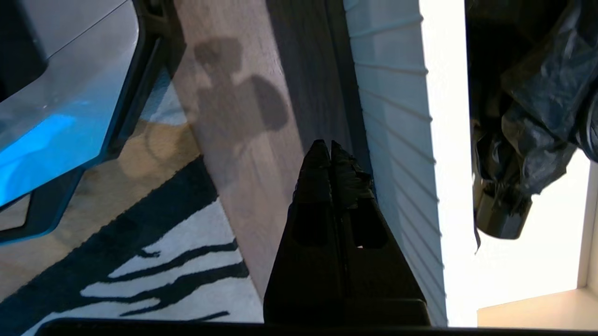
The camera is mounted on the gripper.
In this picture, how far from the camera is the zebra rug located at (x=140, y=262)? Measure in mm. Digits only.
625

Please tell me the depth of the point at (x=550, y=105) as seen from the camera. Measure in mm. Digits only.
165

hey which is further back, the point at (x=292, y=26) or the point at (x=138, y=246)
point at (x=138, y=246)

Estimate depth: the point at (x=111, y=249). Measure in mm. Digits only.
613

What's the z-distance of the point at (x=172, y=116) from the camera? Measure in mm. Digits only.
533

